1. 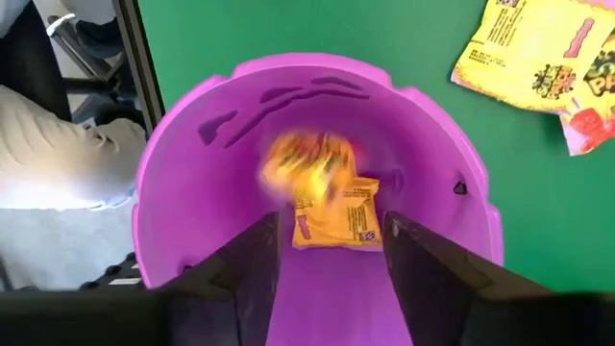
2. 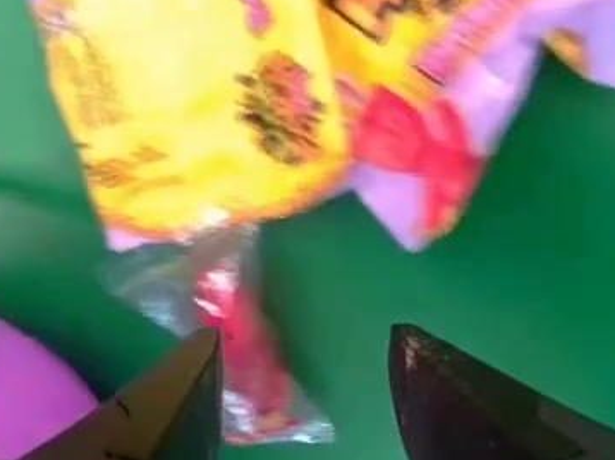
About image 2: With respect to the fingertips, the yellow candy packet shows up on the left side of the frame.
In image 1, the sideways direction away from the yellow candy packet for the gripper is left.
